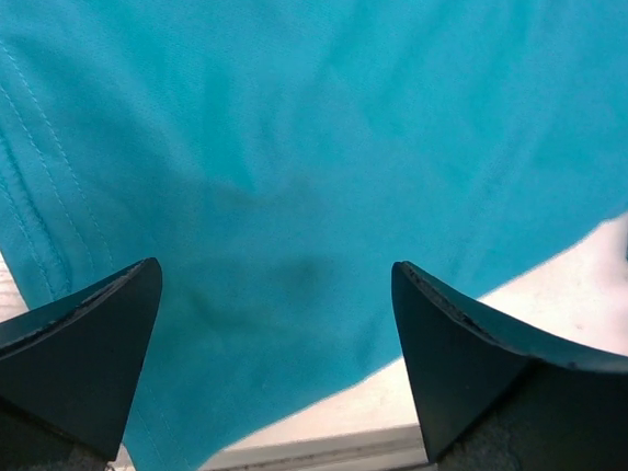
Please find the distance between the teal-blue cloth near (277,123) and the gripper's fingertips. Give it in metres. Return JSON.
=> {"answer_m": 0.069}
